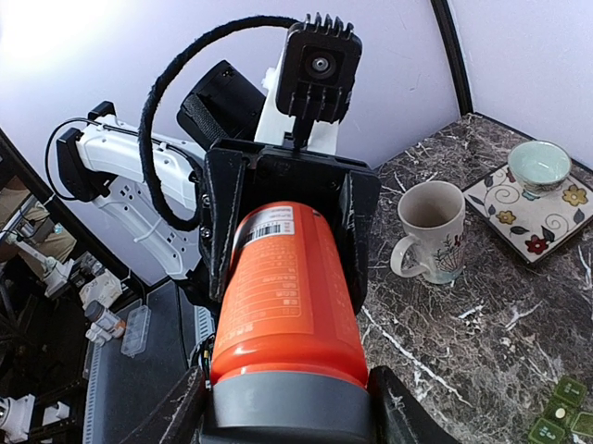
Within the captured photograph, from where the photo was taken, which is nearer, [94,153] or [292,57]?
[292,57]

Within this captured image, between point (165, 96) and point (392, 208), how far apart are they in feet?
1.652

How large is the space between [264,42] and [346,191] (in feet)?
1.749

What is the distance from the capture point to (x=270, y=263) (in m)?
0.111

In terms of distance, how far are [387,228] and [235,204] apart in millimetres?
486

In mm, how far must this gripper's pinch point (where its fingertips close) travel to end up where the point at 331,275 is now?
40

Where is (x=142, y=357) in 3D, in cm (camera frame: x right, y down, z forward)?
(-32.6, 30.2, 61.6)

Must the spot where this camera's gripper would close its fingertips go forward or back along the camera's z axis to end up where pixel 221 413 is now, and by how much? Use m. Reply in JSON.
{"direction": "back", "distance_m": 0.025}

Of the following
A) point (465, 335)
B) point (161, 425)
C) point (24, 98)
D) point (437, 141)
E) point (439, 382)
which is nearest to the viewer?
point (161, 425)

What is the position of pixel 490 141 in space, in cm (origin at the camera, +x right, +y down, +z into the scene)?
(45.8, -18.3, 60.2)

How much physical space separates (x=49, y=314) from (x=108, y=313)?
329.0cm

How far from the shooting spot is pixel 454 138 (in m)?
0.667

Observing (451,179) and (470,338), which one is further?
(451,179)

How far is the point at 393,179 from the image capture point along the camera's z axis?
0.668 m

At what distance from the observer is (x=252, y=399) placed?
0.068 m

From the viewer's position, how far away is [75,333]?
2.308 m

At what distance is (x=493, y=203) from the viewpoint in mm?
481

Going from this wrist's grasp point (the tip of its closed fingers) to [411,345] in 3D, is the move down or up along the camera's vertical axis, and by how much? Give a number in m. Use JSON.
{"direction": "down", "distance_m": 0.121}

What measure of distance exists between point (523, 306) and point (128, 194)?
58.9 centimetres

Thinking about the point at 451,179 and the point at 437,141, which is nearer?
the point at 451,179

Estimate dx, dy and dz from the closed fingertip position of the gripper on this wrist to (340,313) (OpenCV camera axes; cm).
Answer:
(1.6, -2.4, 0.1)

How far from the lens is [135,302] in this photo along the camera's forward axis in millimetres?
770

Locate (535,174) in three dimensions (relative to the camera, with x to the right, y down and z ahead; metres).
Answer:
(0.435, -0.085, 0.438)

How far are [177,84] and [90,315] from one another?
0.573 m

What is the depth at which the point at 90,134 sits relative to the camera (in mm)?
320

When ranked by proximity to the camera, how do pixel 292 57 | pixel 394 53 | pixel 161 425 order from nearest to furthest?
1. pixel 161 425
2. pixel 292 57
3. pixel 394 53

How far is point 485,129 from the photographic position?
2.095ft
